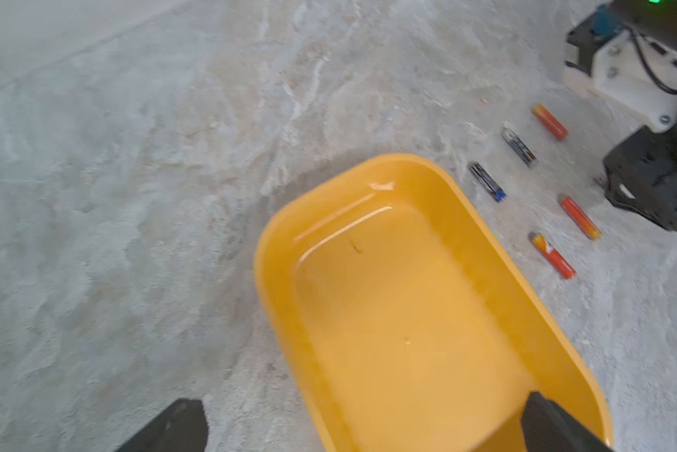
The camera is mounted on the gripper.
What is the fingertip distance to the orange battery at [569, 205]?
About 295mm.
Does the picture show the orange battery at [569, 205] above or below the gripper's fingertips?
Above.
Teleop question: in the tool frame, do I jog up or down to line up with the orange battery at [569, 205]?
Down.
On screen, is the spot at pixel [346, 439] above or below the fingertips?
Below.
